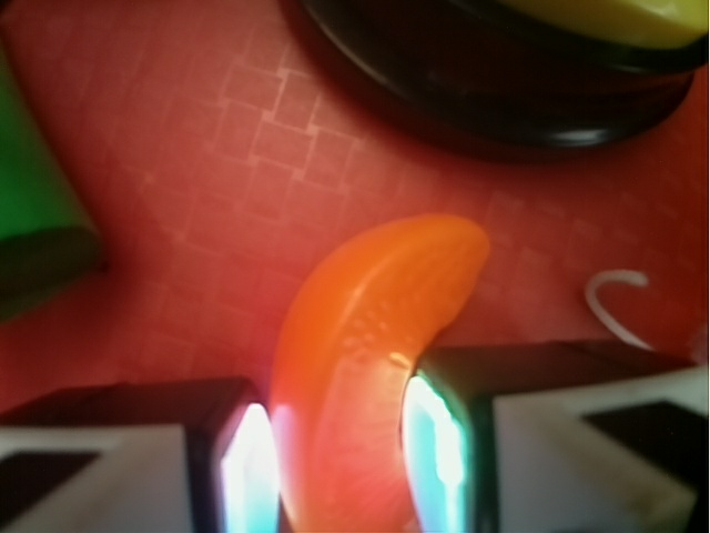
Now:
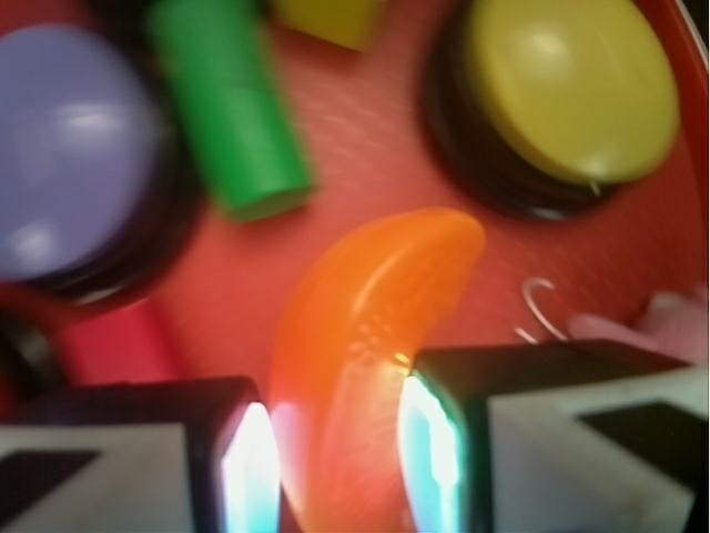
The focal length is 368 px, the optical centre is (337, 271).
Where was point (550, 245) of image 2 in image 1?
[610, 196]
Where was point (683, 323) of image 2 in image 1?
out of view
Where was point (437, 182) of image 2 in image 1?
[355, 136]
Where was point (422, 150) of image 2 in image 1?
[306, 83]
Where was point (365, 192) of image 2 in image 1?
[215, 198]
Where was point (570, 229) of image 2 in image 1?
[635, 154]
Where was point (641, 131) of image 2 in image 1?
out of view
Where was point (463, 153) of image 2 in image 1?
[380, 53]
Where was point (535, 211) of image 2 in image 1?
[568, 135]
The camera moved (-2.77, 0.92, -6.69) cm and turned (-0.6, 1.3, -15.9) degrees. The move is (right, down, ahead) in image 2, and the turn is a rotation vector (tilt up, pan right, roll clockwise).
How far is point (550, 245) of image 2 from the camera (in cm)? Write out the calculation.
In image 1: (610, 196)
Lens distortion: too large to triangulate
Depth ≈ 13.3 cm
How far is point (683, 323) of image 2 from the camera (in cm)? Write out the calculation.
In image 1: out of view, so can't triangulate
Depth ≈ 11.0 cm
